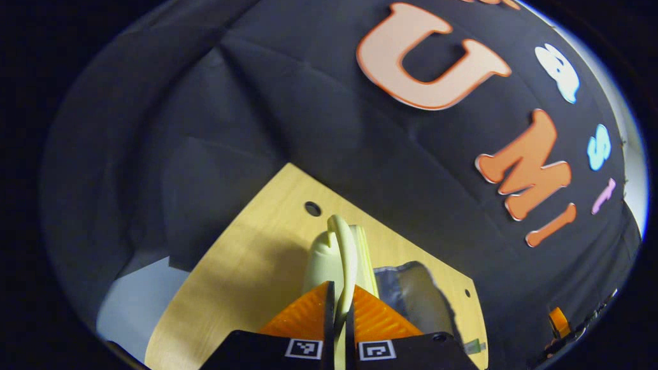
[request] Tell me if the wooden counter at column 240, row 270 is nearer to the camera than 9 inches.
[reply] No
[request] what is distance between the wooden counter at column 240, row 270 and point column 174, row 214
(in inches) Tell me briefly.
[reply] They're about 21.9 inches apart.
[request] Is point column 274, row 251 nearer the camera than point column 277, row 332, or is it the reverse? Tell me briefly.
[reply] Point column 277, row 332 is closer.
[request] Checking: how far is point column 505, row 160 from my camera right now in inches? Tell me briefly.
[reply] 16.9 inches, roughly.
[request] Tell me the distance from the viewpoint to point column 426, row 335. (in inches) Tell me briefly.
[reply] Close to 2.2 inches.
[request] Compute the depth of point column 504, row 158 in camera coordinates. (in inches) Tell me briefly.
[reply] Roughly 16.9 inches from the viewpoint.
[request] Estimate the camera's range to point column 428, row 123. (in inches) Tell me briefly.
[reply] Roughly 18.0 inches from the viewpoint.
